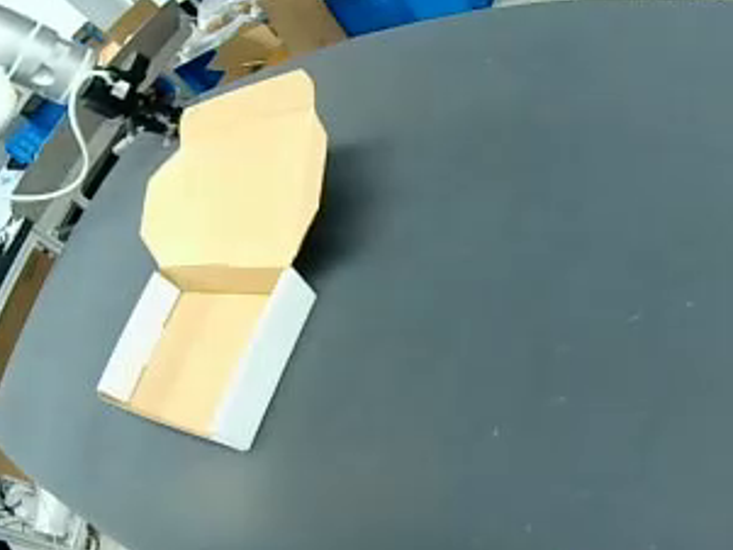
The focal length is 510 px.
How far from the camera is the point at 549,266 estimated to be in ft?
1.082

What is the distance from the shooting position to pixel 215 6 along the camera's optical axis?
124.80 inches

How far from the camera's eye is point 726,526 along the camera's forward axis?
187 millimetres

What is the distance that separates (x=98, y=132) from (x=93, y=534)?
1677 mm

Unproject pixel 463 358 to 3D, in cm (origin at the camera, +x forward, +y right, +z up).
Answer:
(32.1, 6.2, -5.3)

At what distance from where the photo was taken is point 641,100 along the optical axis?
37.9 centimetres

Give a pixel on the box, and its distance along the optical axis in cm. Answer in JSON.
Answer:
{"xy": [215, 312], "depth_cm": 47.9}

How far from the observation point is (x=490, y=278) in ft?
1.141

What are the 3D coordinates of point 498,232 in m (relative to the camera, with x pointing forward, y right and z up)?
(0.368, 0.095, 0.034)

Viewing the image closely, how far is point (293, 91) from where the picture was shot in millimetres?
434

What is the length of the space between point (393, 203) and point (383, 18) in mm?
2352

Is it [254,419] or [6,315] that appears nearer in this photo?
[254,419]

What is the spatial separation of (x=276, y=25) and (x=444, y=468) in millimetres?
2339

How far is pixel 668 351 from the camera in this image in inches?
10.15

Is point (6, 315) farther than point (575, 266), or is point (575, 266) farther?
point (6, 315)

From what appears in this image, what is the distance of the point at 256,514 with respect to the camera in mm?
326

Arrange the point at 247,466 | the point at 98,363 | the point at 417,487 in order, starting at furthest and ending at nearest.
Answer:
1. the point at 98,363
2. the point at 247,466
3. the point at 417,487

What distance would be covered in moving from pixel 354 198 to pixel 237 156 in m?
0.116
